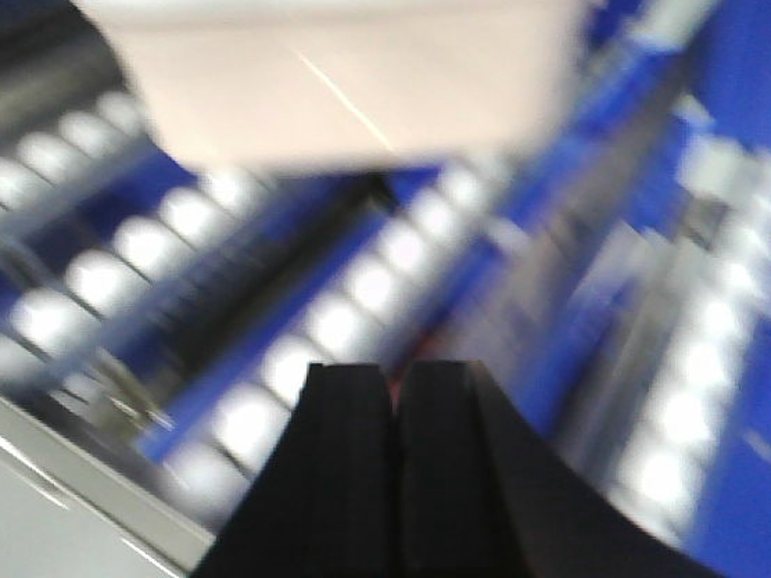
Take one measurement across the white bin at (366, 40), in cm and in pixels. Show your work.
Real size: about 26.6 cm
Opposite edges: (111, 40), (578, 40)
Apparent size = 578 - 111 = 467 px
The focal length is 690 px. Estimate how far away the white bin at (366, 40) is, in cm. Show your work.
Distance from the camera = focal length * real size / apparent size = 690 * 26.6 / 467 = 39.3 cm
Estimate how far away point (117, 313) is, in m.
0.418
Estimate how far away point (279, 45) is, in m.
0.386
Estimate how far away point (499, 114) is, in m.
0.423
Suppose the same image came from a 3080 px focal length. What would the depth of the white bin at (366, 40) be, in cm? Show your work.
Distance from the camera = focal length * real size / apparent size = 3080 * 26.6 / 467 = 175.4 cm
